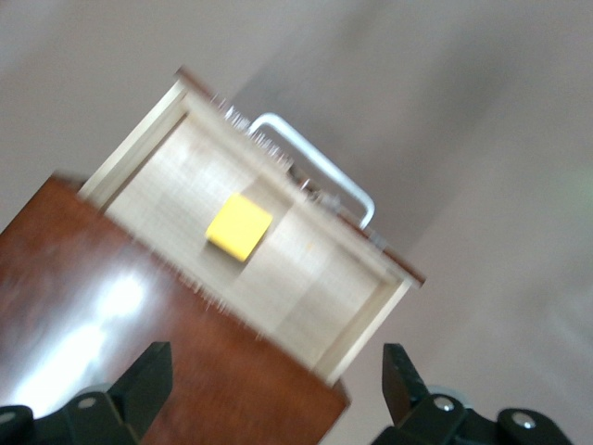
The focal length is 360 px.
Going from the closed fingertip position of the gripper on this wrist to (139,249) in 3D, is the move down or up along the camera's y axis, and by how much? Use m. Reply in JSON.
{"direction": "up", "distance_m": 0.042}

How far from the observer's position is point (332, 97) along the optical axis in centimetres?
54.2

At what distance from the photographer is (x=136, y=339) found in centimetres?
31.9

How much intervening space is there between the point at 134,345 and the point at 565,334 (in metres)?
0.666

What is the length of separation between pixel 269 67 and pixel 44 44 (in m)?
0.315

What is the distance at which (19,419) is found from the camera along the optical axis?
9.6cm

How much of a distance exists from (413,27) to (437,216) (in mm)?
295

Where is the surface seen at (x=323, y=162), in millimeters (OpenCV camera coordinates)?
(37, -97, 544)

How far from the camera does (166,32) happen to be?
514mm

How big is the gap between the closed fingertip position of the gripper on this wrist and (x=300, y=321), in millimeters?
285

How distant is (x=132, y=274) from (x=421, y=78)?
0.494m

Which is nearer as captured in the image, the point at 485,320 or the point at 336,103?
the point at 336,103

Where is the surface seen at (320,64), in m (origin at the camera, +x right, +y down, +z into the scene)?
(0.031, -0.244, 0.538)

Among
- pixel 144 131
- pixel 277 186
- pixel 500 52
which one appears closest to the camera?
pixel 144 131

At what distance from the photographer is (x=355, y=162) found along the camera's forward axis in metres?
0.550

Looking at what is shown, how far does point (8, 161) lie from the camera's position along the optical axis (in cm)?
50.1

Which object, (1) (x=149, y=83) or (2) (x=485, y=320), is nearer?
(1) (x=149, y=83)

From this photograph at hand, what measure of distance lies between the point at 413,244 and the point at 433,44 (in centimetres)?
31.3

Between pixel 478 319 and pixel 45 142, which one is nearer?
pixel 45 142

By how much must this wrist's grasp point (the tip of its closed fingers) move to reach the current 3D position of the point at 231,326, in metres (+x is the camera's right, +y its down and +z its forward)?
(-0.052, 0.029, 0.163)

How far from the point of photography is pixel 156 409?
0.135 meters

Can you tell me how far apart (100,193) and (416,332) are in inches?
19.27

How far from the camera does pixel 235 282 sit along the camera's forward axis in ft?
1.419

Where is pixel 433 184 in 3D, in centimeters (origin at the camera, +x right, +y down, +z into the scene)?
(21.1, -6.7, 56.4)

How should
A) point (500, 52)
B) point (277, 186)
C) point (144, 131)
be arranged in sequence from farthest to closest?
1. point (500, 52)
2. point (277, 186)
3. point (144, 131)

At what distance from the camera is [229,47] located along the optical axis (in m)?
0.524

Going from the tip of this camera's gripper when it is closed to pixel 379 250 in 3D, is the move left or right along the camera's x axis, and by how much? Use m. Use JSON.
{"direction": "right", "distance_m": 0.091}
